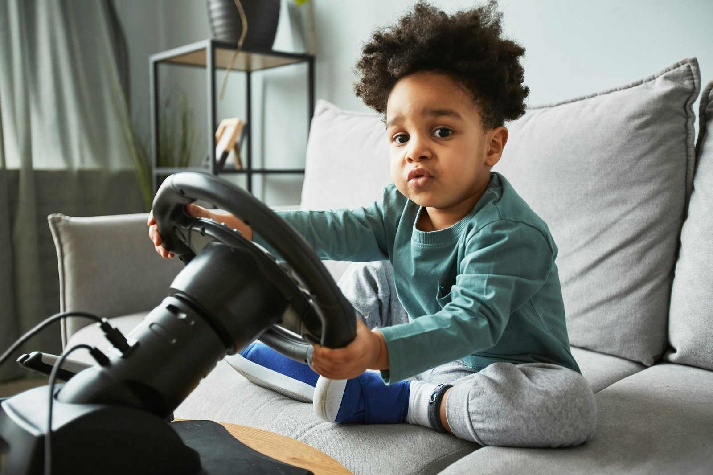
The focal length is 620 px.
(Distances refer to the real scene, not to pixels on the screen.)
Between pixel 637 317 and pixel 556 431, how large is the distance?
464 millimetres

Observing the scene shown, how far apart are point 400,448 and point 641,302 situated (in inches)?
24.0

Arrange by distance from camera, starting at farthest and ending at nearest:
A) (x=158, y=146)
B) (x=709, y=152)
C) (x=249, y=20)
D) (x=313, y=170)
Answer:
1. (x=158, y=146)
2. (x=249, y=20)
3. (x=313, y=170)
4. (x=709, y=152)

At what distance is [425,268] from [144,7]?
97.3 inches

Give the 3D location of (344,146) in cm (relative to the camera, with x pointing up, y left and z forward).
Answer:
(25, 3, 170)

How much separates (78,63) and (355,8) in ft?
3.88

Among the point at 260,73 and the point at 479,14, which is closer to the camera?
the point at 479,14

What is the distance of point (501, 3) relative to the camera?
180 centimetres

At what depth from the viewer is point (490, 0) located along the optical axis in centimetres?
106

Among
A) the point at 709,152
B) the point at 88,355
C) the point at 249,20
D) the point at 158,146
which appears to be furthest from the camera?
the point at 158,146

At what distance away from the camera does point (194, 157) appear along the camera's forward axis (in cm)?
291

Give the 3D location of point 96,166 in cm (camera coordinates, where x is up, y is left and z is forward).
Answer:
(30, 111, 265)

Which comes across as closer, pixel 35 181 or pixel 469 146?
pixel 469 146

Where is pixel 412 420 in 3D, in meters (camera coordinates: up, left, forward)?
(-0.27, -0.08, 0.90)

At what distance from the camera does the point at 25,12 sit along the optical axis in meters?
2.39

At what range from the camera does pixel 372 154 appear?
1.60 meters

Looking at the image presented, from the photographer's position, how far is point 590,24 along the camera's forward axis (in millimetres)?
1625

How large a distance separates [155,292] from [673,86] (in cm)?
128

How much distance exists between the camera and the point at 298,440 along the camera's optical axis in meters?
0.81

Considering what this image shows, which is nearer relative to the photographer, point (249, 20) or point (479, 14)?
point (479, 14)

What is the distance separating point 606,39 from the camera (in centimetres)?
160

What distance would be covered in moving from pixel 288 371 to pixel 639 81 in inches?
34.9

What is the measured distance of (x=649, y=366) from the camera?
117 centimetres
